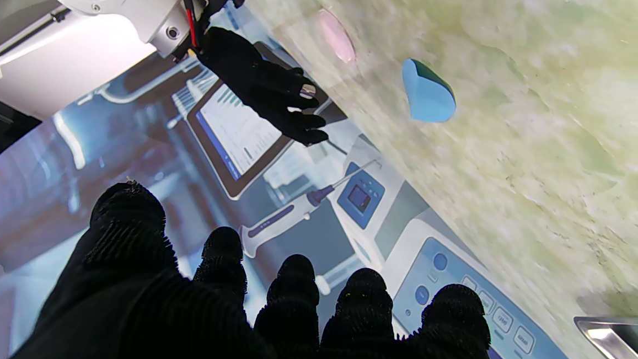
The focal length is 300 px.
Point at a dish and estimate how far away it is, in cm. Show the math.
Pixel: (337, 35)
Edge pixels: (322, 8), (349, 63)
Span in pixels = sqrt((349 - 322)^2 + (63 - 8)^2) = 61 px
Real span: about 8.5 cm
Distance from the camera = focal length * real span / span in pixels = 300 * 8.5 / 61 = 41.8 cm
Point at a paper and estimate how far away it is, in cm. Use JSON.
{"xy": [427, 92], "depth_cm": 30.5}
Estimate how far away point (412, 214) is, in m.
0.61
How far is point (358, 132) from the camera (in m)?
0.72
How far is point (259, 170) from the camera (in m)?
0.77
